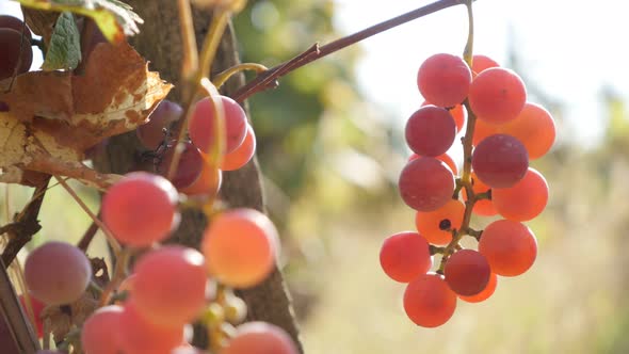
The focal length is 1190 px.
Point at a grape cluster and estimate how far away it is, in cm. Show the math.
Position in the image: (469, 188)
Edges: (439, 324), (490, 60)
Apparent size = sqrt((490 - 439)^2 + (324 - 60)^2) = 269 px
Physical size ≈ 8.7 cm
Distance from the camera = focal length * physical size / apparent size = 1190 * 8.7 / 269 = 38.5 cm
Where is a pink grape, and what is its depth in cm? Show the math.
Position in the image: (241, 247)
Edges: (235, 286), (246, 209)
Apparent size = sqrt((246 - 235)^2 + (286 - 209)^2) = 78 px
Physical size ≈ 1.6 cm
Distance from the camera = focal length * physical size / apparent size = 1190 * 1.6 / 78 = 24.4 cm
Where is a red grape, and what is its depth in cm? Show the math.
Position in the image: (170, 285)
Edges: (156, 323), (184, 247)
Apparent size = sqrt((184 - 156)^2 + (323 - 247)^2) = 81 px
Physical size ≈ 1.7 cm
Distance from the camera = focal length * physical size / apparent size = 1190 * 1.7 / 81 = 25.0 cm
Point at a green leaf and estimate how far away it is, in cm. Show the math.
Position in the image: (64, 45)
Edges: (58, 69), (70, 13)
Apparent size = sqrt((70 - 58)^2 + (69 - 13)^2) = 57 px
Physical size ≈ 1.9 cm
Distance from the camera = focal length * physical size / apparent size = 1190 * 1.9 / 57 = 39.7 cm
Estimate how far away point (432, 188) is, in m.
0.379
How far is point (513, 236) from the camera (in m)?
0.382
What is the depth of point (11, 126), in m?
0.367
